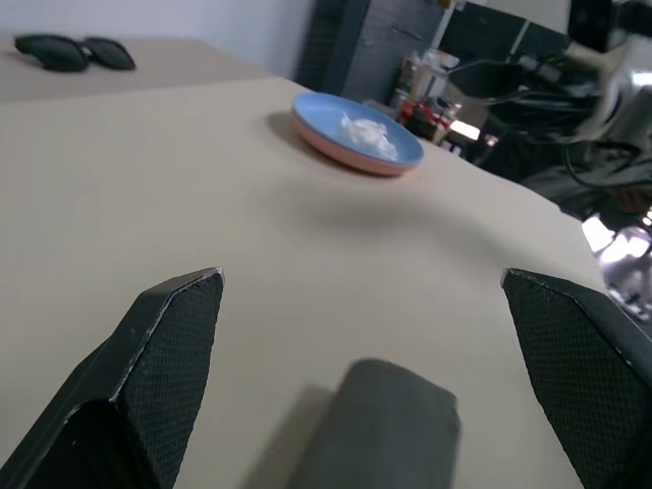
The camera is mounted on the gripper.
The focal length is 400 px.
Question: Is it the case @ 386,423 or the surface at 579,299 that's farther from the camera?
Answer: The case @ 386,423.

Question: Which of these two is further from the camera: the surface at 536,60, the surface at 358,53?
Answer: The surface at 358,53.

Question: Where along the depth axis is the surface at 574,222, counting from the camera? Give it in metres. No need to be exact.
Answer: Approximately 0.64 m.

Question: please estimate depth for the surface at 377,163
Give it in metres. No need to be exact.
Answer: Approximately 0.48 m.

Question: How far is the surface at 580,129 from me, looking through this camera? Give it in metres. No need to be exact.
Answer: Approximately 0.31 m.

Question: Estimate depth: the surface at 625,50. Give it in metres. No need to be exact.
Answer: Approximately 0.30 m.

